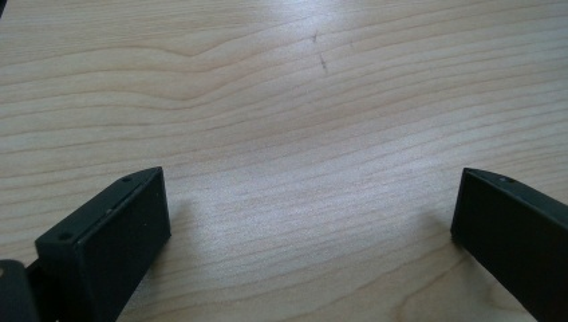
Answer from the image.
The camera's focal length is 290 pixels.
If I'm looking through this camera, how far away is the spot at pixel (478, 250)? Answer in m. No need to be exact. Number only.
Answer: 0.08
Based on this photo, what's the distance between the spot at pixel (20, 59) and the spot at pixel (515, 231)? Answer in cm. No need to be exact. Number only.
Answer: 19
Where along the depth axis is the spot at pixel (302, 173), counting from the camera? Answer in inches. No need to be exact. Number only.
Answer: 4
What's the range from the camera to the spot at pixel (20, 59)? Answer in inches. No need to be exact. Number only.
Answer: 5
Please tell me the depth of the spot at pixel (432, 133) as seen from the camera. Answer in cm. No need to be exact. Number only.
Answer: 11
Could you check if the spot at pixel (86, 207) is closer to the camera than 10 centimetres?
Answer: yep
